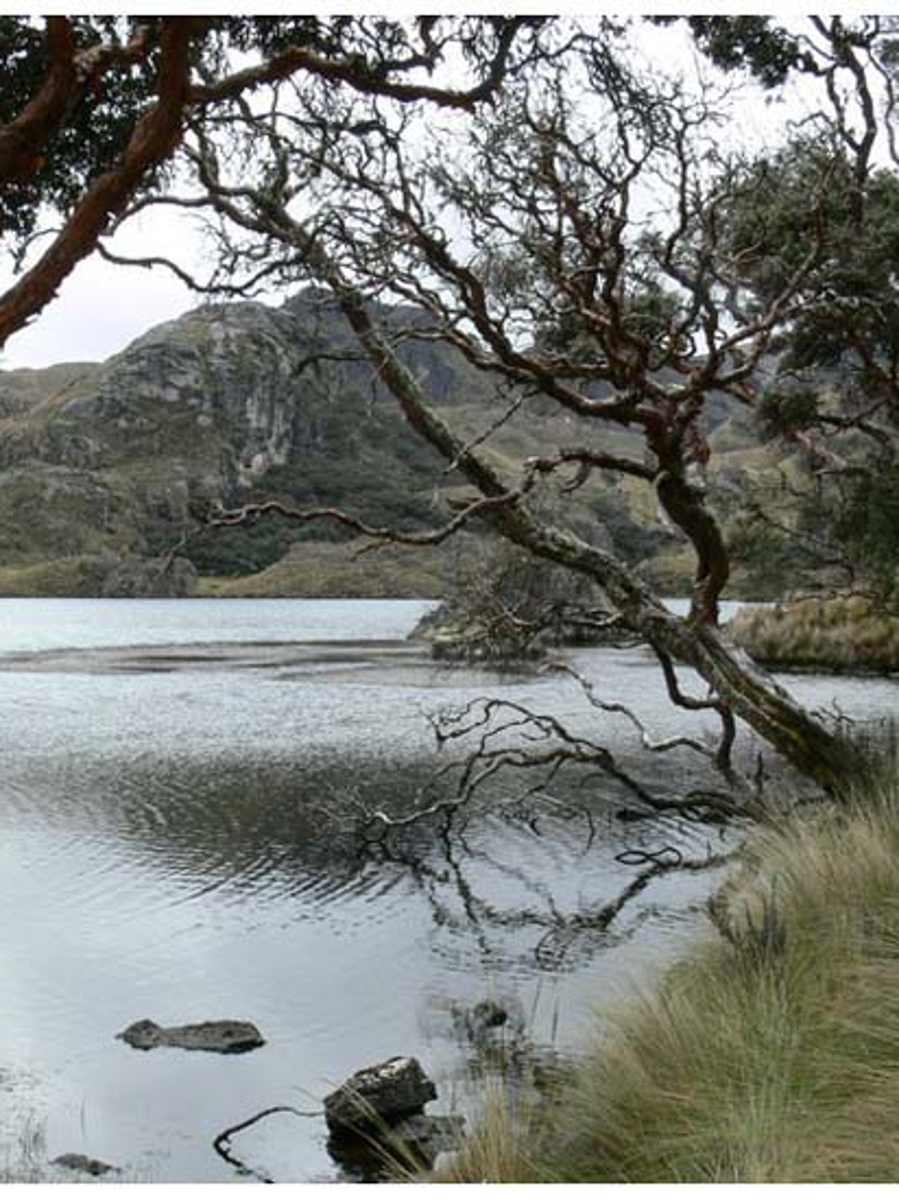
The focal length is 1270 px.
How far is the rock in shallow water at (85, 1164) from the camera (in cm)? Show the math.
Edges: (54, 1157), (117, 1174)
Actual size ≈ 28.0 cm
Size in the image = √((117 − 54)² + (1174 − 1157)²) = 65 px
Depth = focal length × actual size / size in the image = 1270 × 28.0 / 65 = 547.1 cm
